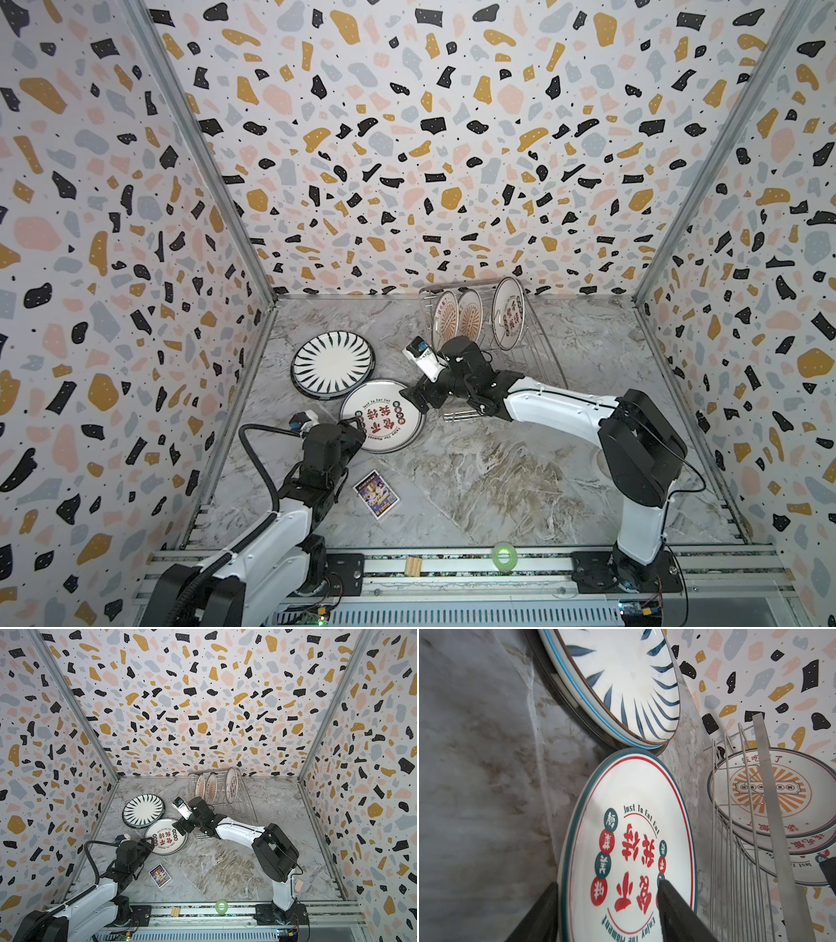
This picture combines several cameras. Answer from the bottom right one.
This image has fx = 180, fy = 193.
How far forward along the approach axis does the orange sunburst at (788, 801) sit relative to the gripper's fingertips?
19.0 cm
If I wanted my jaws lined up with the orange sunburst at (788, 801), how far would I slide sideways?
right 29.9 cm
